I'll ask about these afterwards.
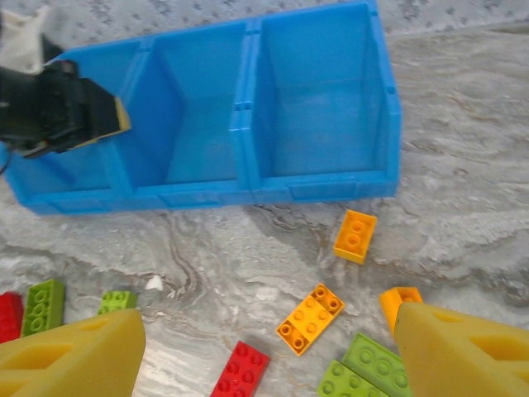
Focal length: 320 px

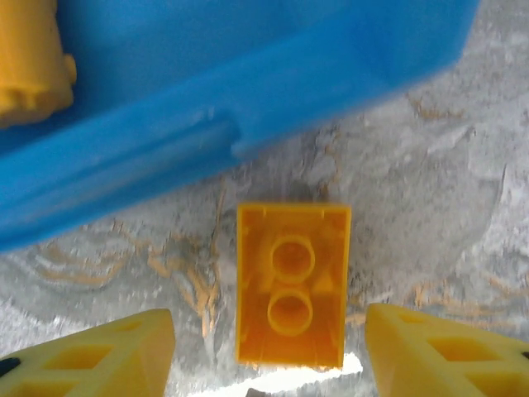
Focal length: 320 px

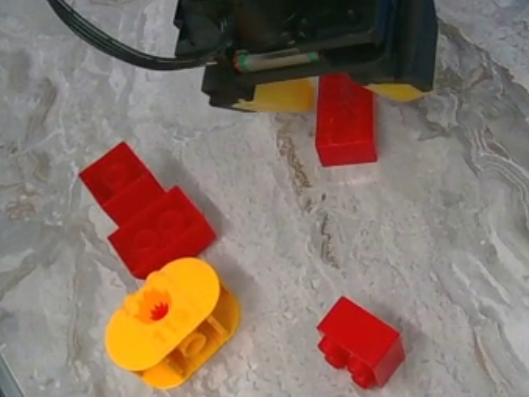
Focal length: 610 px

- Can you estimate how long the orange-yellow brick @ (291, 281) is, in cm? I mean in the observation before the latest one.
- 4.8 centimetres.
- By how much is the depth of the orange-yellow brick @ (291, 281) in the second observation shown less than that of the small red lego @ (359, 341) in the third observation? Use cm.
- 16.6 centimetres.
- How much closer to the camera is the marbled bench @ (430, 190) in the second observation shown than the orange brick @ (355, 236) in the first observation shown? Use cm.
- 22.2 centimetres.
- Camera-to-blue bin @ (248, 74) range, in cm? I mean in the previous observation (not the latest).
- 5.4 centimetres.
